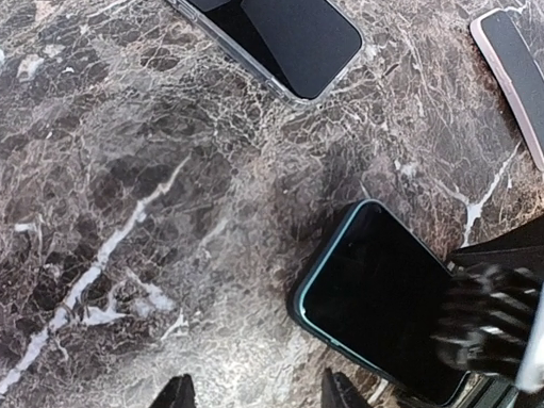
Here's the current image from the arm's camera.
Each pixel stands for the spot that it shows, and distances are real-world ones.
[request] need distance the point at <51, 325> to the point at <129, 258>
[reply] 0.051 m
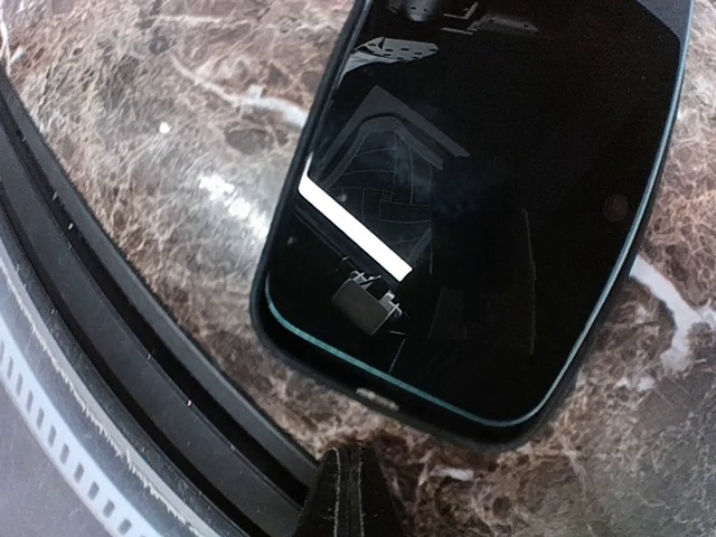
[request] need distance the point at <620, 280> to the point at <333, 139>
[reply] 0.069 m
